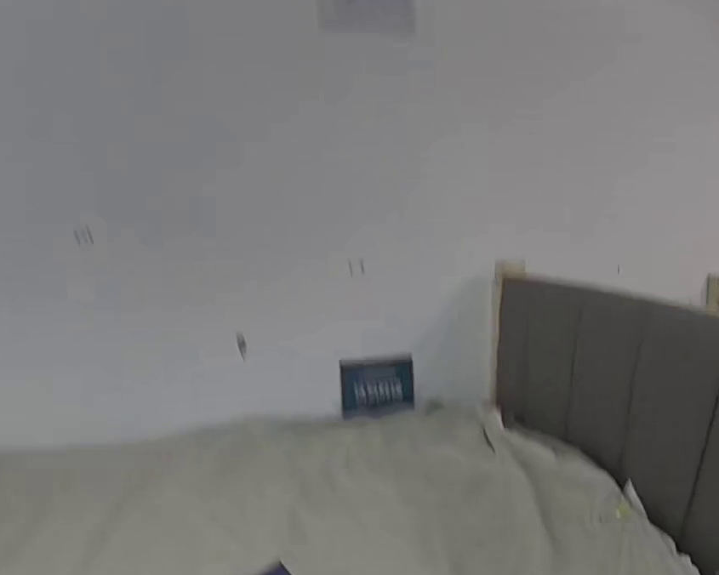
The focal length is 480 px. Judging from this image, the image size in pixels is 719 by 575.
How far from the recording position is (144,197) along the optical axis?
3.291 ft

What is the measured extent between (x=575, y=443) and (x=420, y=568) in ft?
1.256

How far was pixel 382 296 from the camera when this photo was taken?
112.6cm

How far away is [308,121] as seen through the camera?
1.066 m

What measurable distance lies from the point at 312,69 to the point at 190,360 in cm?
71.9

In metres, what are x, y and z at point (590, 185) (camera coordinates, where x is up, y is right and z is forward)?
(0.301, 0.610, 1.216)

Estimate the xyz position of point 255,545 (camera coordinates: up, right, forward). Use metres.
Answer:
(-0.328, -0.134, 0.549)

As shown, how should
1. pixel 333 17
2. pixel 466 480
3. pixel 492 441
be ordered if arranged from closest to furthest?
pixel 466 480 → pixel 492 441 → pixel 333 17

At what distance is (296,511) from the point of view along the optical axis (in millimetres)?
635

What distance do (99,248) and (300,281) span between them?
0.463m

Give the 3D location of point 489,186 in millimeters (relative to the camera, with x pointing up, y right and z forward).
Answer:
(255, 314, 1160)

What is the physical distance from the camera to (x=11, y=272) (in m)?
0.943

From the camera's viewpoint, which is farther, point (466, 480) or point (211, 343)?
point (211, 343)

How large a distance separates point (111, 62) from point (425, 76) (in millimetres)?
712

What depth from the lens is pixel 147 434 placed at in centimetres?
102.9

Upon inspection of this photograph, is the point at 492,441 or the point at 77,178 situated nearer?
the point at 492,441

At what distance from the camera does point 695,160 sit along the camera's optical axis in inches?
50.63

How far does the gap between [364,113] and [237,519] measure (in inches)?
34.99

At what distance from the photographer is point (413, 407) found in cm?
114.9

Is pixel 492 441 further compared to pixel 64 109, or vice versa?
pixel 64 109

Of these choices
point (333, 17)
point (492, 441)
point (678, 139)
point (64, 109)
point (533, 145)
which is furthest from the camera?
point (678, 139)

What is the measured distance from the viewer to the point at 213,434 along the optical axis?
976mm

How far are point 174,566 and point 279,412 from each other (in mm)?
596
